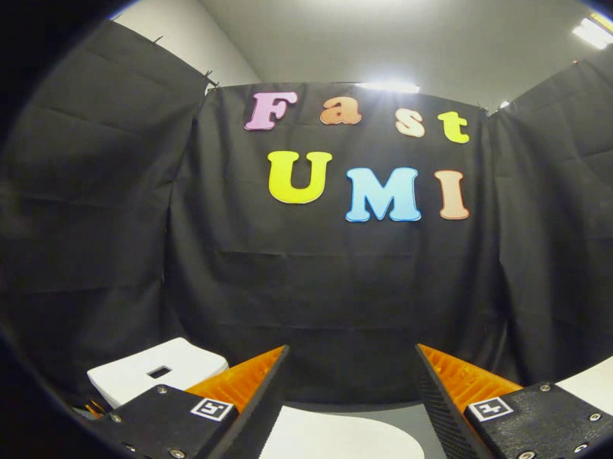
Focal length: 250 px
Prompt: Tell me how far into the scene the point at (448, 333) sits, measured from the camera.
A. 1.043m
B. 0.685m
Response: A

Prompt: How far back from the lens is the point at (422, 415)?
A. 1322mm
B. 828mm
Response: B

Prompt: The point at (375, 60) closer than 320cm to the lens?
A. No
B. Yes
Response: B

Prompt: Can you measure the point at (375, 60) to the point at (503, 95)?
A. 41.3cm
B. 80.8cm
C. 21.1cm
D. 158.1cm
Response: D

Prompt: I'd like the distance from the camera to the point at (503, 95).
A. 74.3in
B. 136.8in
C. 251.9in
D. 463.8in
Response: A

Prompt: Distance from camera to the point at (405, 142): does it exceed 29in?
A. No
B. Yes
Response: B

